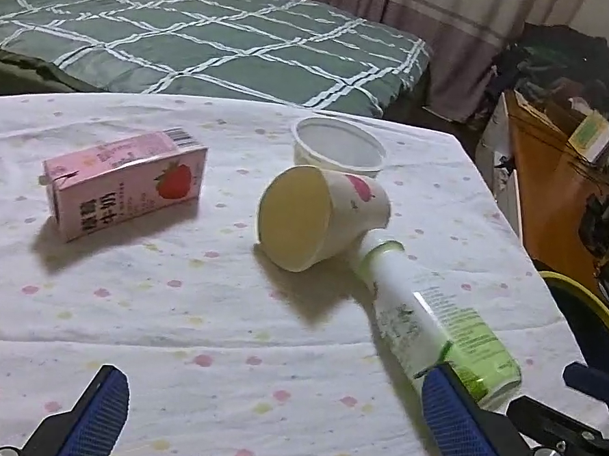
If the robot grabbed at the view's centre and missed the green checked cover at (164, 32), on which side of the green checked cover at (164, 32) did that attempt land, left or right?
Right
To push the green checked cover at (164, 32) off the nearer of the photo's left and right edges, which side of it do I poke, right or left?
Right
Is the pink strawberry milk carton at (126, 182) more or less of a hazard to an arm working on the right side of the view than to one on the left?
Less
